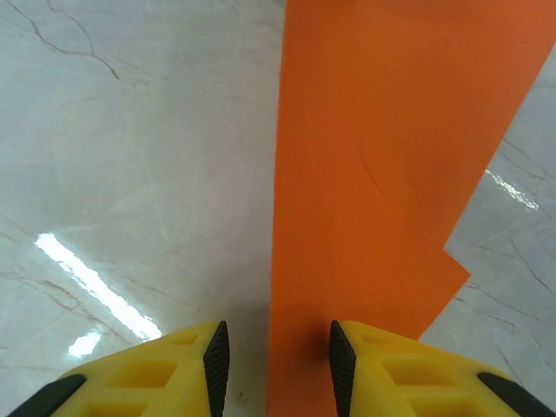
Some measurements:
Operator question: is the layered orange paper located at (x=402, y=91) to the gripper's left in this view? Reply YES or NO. NO
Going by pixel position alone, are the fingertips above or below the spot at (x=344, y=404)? above
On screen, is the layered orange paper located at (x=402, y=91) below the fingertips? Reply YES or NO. NO
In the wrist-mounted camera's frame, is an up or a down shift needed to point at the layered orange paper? up
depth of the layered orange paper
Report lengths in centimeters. 10.8
